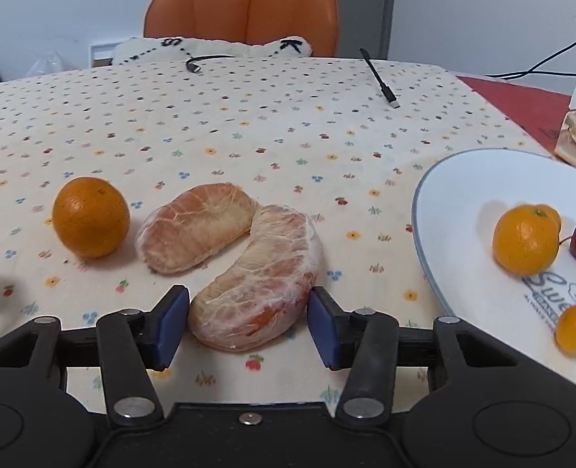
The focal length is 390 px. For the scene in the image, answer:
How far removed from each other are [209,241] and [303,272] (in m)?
0.064

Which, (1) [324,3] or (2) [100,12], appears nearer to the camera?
(1) [324,3]

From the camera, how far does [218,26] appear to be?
83.6 cm

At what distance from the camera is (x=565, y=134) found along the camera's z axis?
1.020 ft

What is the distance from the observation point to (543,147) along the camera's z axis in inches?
13.50

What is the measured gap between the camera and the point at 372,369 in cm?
7.3

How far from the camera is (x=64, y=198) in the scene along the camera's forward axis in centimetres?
17.0

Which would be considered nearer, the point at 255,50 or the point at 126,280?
the point at 126,280

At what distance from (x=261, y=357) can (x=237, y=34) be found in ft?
2.893

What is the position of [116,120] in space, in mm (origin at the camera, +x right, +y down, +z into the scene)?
(-154, -102, 318)

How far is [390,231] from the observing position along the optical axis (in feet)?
0.722

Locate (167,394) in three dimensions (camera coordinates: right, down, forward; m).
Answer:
(-0.045, 0.062, 0.136)

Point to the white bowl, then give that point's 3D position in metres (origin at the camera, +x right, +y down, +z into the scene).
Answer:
(427, 223), at (0.064, -0.004, 0.172)

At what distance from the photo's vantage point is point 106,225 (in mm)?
174

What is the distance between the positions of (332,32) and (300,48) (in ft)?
0.254

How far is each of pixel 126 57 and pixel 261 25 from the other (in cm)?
32.6

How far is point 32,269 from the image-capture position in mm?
175
